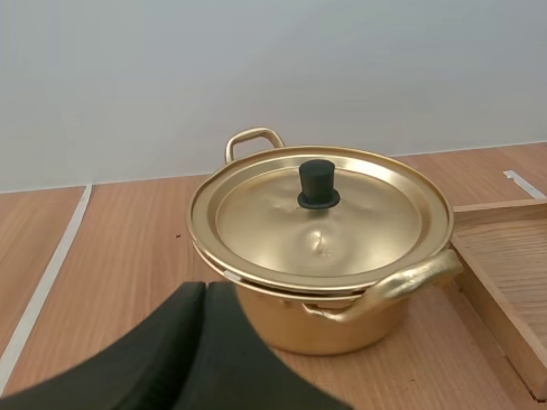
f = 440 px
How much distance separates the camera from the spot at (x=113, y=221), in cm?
42.0cm.
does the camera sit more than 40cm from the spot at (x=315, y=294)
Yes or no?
No.
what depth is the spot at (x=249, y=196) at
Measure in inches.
12.2in.
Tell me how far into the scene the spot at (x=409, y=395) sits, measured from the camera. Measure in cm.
25.3cm.
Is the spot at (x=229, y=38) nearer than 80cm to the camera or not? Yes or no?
Yes.
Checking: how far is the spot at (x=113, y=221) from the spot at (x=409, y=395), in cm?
30.2cm.
